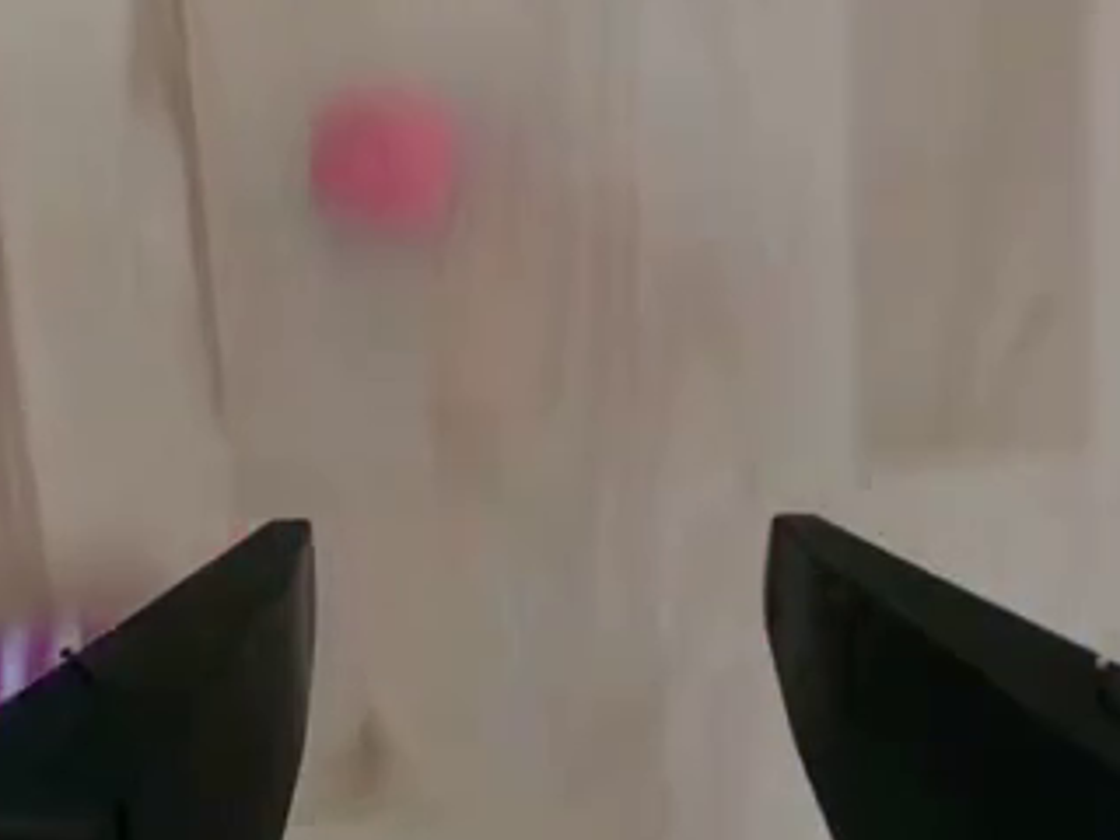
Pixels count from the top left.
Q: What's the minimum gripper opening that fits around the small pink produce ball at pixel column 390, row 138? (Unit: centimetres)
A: Around 3.1 cm.
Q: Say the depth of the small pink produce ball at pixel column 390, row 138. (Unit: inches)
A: Around 9.6 in.
